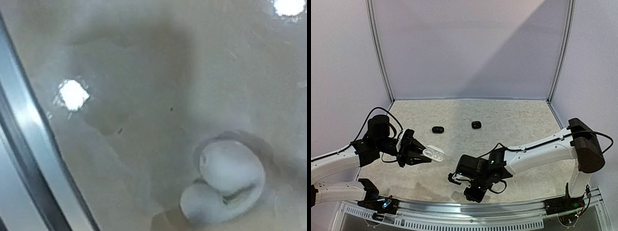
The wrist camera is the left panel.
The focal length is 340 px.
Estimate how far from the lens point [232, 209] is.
106mm, roughly.

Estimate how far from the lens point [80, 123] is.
108mm, roughly.

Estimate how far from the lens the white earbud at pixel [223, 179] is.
104mm, roughly.

